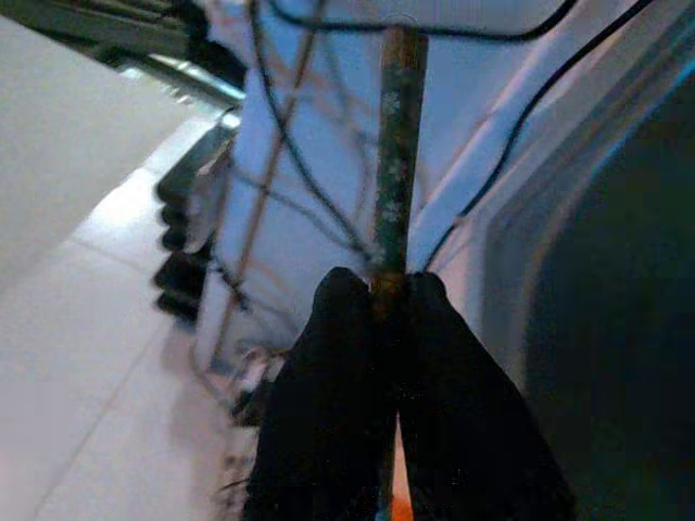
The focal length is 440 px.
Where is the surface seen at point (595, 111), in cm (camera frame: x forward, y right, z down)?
(27.1, 15.8, -8.8)

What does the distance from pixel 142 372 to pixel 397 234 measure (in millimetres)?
865

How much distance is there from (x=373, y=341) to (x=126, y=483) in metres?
0.84

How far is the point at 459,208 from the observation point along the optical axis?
410 mm

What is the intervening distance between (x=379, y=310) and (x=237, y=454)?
678 mm

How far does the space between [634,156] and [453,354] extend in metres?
0.24

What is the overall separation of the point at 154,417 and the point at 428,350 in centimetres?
85.4

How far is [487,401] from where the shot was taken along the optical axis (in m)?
0.06

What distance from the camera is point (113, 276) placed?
0.91 metres

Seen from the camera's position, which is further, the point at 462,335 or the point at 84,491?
the point at 84,491

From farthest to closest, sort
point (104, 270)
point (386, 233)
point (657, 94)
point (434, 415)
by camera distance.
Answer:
point (104, 270) > point (657, 94) > point (386, 233) > point (434, 415)

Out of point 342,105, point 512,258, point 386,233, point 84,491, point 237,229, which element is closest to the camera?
point 386,233

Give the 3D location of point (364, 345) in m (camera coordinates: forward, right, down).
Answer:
(0.072, 0.003, 0.015)

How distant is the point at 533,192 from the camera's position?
0.31 meters

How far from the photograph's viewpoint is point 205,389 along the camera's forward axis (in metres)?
0.83

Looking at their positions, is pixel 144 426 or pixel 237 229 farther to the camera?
pixel 144 426

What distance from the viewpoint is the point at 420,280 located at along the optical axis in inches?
3.61

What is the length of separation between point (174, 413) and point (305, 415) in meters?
0.85

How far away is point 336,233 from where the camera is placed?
470mm

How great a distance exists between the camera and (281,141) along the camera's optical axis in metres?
0.40

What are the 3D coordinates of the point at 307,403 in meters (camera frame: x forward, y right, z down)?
(0.061, -0.005, 0.021)

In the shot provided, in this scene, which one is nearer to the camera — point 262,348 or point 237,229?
point 237,229

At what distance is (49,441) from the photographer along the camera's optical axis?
0.74 m
